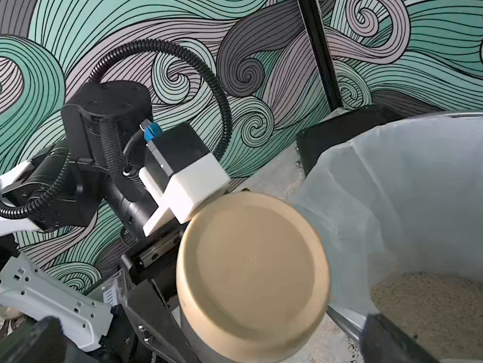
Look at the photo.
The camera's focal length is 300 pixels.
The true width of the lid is 0.078 m.
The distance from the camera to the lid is 0.145 m.
